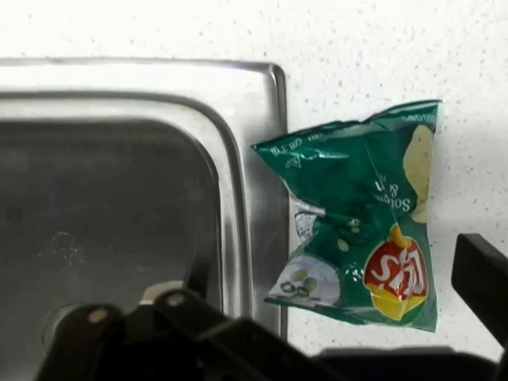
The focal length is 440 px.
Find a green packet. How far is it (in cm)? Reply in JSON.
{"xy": [351, 166], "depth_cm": 25.3}
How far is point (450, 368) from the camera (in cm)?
8.9
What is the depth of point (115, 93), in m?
0.292
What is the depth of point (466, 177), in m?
0.305
